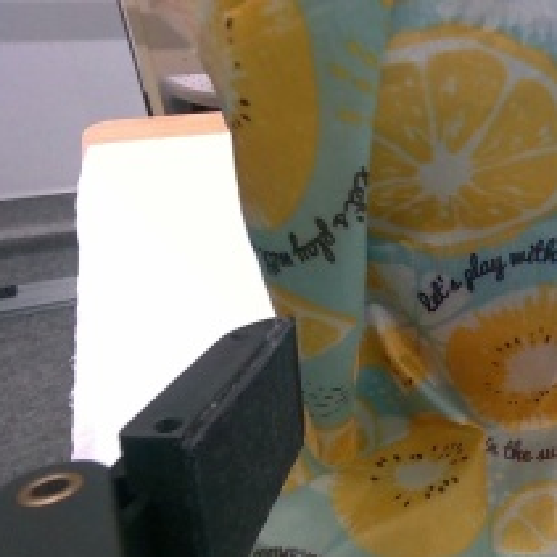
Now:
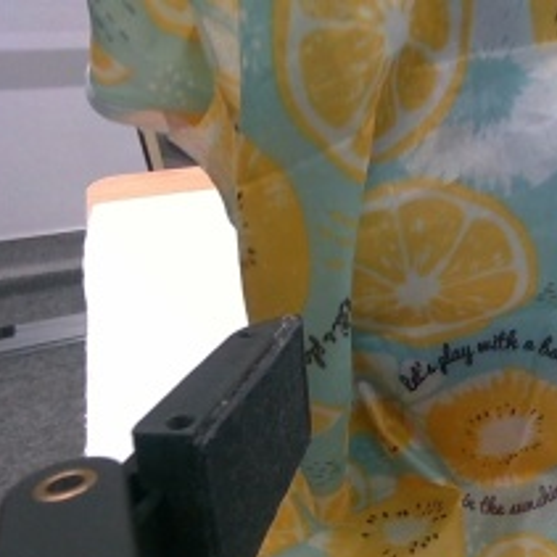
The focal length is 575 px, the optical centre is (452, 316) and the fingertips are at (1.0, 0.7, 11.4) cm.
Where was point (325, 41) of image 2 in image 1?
out of view
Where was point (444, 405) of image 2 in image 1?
[469, 329]
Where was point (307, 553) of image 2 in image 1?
[308, 496]
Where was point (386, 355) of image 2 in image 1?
[404, 267]
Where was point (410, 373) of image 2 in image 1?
[430, 290]
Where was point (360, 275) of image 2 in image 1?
[378, 148]
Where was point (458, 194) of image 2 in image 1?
[500, 44]
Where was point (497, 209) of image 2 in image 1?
[547, 68]
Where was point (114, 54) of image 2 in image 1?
out of view
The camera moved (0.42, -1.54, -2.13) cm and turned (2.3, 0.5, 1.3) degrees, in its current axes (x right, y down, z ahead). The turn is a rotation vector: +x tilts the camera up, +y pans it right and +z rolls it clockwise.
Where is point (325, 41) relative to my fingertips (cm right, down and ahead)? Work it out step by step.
Same point in image 1: out of view, so can't triangulate
Depth ~ 9.8 cm
Right of the camera = (x - centre x) * depth / focal length = (325 - 452) * 9.8 / 575 = -2.2 cm
Down from the camera = (y - centre y) * depth / focal length = (41 - 316) * 9.8 / 575 = -4.7 cm
From the fingertips = (right, down, depth) - fingertips = (-2.2, -4.7, 9.8) - (1.0, 0.7, 11.4) = (-3.2, -5.4, -1.6) cm
Between the fingers? no
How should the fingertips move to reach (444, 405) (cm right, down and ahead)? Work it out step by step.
Same point in image 1: (469, 329)
Lens distortion: small
Without the rotation = (469, 329) rotated by (-2.3, -0.5, -1.3) degrees = (465, 352)
Disparity in y = 352 - 405 = -53 px
Pixels from centre = 352 - 316 = 36 px
Depth = (focal length * move down - pixels from centre * move ahead) / disparity = (575 * (-1.54) - 36 * (-2.13)) / (-53) = (-885.5 - (-76.68)) / (-53) = -808.82 / (-53) = 15.3 cm
Right of the camera = (x - centre x) * depth / focal length = (444 - 452) * 15.3 / 575 = -0.2 cm
Down from the camera = (y - centre y) * depth / focal length = (405 - 316) * 15.3 / 575 = 2.4 cm
From the fingertips = (right, down, depth) - fingertips = (-0.2, 2.4, 15.3) - (1.0, 0.7, 11.4) = (-1.2, 1.7, 3.9) cm
Between the fingers? no
